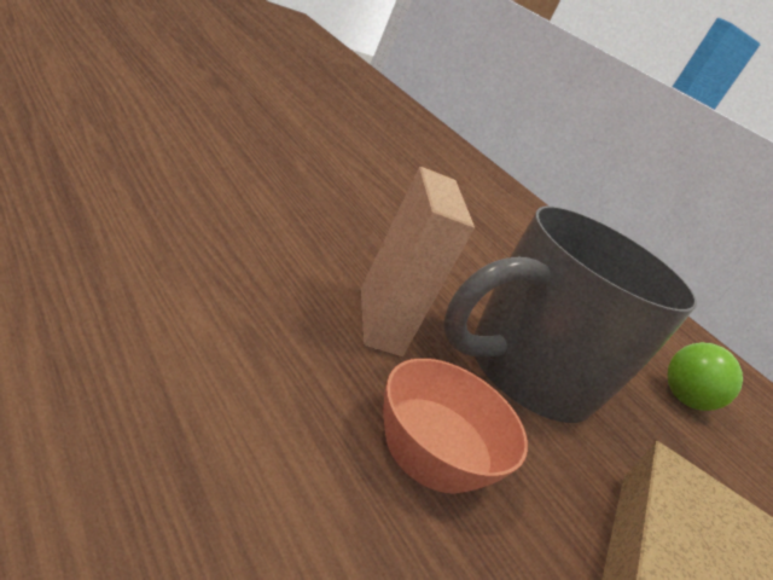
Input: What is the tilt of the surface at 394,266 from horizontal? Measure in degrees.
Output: approximately 90°
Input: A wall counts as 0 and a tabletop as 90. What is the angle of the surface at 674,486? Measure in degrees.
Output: approximately 90°
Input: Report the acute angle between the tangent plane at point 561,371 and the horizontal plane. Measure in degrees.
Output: approximately 84°
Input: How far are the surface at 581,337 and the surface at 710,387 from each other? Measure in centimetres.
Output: approximately 12.9 cm
